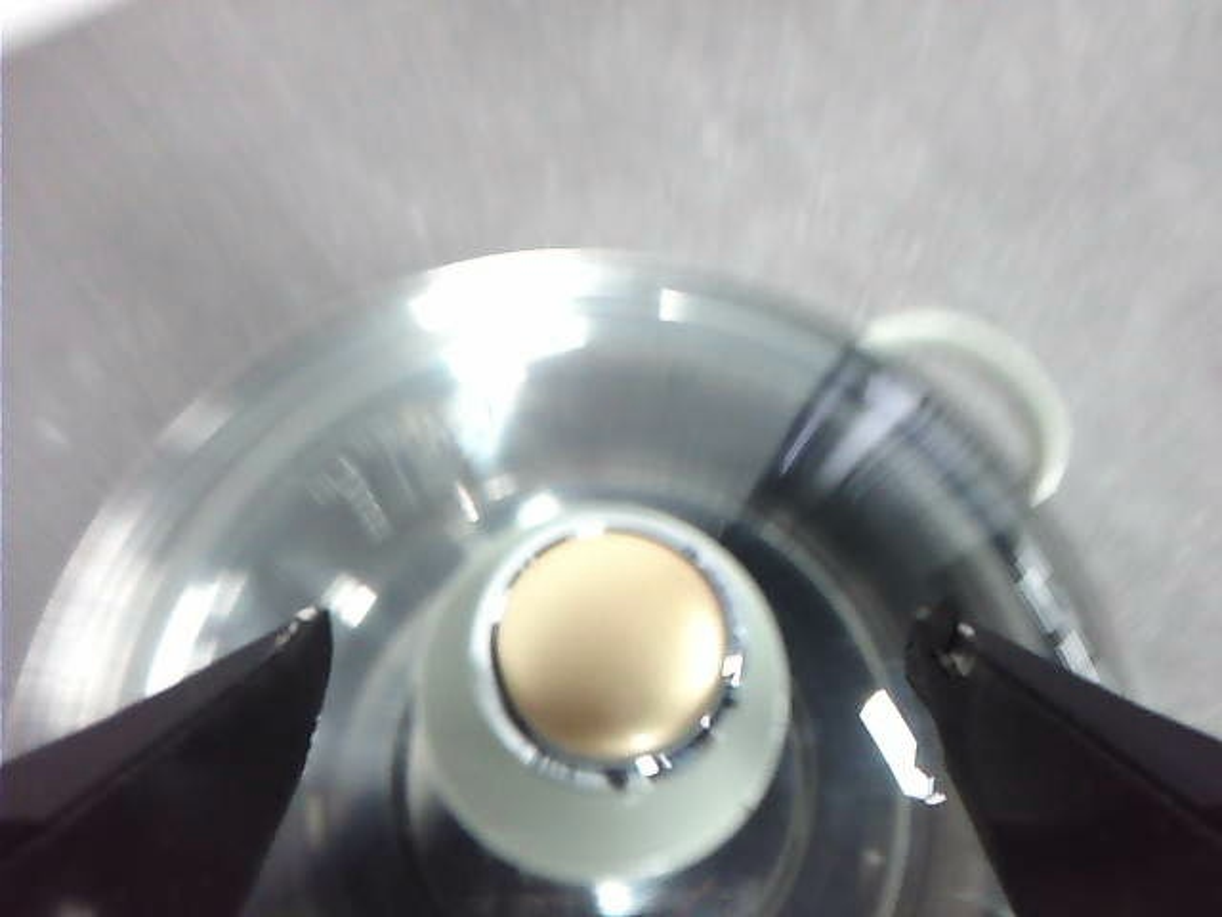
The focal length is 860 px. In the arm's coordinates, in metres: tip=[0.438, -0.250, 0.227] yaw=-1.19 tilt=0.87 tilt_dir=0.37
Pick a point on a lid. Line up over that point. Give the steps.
Lid: at (669, 725)
Going straight down, the gripper lands at: (624, 669)
Error right in the picture ≈ 0.008 m
Error up in the picture ≈ -0.010 m
Picture right, in the arm's axes = (cos(yaw), sin(yaw)) = (cos(-1.19), sin(-1.19)) = (0.372, -0.928)
Picture up, in the arm's axes = (-sin(yaw), cos(yaw)) = (0.928, 0.372)
Move = error right × picture right + error up × picture up = 0.008 × (0.372, -0.928) + (-0.010) × (0.928, 0.372) = (-0.006, -0.011) m
New position = tip + move = (0.438, -0.250) + (-0.006, -0.011) = (0.432, -0.261) m
Distance to move = √((-0.006)² + (-0.011)²) = 0.013 m
Lined up to begin with (within 0.02 m)? 0.013 < 0.02, so yes
